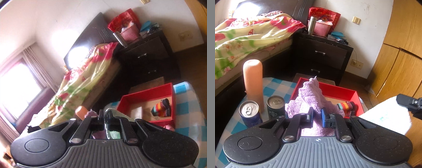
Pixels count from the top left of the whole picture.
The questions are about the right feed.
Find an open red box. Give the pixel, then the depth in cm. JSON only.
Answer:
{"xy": [339, 90], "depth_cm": 45.1}

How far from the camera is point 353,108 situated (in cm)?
37.0

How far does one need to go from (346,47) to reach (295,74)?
19.12 inches

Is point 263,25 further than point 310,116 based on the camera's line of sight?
Yes

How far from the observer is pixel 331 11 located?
0.845 meters

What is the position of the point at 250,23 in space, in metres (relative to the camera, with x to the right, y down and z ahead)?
(-0.720, -0.688, 0.664)

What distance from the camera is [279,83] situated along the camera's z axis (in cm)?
46.1

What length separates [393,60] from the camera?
27.68 inches

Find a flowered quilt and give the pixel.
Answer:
(241, 38)

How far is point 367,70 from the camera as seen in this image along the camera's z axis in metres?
1.204

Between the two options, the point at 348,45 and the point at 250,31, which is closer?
the point at 250,31

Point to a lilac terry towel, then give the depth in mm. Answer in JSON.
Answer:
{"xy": [310, 93], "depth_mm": 142}

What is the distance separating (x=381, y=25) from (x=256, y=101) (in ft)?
4.723

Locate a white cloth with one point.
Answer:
[387,116]

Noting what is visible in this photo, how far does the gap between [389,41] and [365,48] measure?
0.341m

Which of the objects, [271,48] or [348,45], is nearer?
[271,48]

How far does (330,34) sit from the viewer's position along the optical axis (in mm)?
906

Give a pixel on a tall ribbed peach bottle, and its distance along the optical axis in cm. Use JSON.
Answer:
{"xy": [253, 83], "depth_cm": 21.4}

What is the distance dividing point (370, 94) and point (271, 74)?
1.075m

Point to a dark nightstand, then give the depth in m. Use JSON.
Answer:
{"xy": [322, 54], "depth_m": 0.812}

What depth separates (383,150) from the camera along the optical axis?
4.0cm

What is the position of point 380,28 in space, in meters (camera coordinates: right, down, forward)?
(0.798, -0.749, 0.871)

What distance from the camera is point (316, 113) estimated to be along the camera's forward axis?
126 mm
